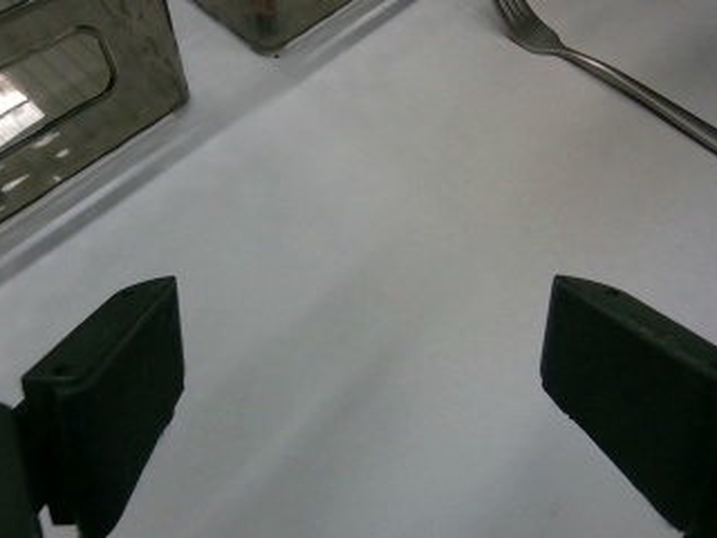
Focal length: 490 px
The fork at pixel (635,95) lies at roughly 25.7cm from the camera.
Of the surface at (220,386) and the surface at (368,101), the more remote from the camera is the surface at (368,101).
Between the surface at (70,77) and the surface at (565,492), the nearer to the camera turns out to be the surface at (565,492).
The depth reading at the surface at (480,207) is 22.2cm.
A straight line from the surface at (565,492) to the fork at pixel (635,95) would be 19.8cm long.
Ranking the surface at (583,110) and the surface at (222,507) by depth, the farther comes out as the surface at (583,110).
